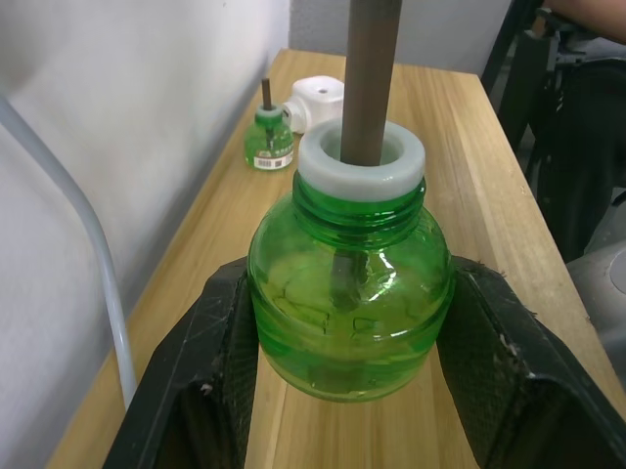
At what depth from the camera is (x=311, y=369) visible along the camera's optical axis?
0.079 meters

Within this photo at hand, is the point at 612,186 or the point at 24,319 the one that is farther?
the point at 612,186

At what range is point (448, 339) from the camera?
81 millimetres

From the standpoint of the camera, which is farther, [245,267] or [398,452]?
[398,452]

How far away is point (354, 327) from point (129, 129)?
22.8 cm

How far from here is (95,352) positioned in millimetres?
239

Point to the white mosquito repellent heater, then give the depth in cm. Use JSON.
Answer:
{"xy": [318, 97], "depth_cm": 36.7}

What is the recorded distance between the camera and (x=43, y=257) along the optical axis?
18.6cm

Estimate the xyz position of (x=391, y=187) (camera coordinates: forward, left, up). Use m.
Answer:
(0.062, -0.013, 0.007)

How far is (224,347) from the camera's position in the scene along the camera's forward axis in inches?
2.44

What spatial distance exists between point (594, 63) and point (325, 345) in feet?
3.344

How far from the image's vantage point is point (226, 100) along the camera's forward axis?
1.326 ft

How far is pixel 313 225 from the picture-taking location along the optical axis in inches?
2.74

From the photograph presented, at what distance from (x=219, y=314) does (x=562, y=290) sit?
0.282 m

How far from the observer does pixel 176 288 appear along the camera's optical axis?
0.256 m

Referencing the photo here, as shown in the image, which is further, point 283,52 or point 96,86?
point 283,52

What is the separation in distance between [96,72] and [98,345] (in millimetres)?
161

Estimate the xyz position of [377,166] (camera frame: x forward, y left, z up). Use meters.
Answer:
(0.070, -0.012, 0.012)
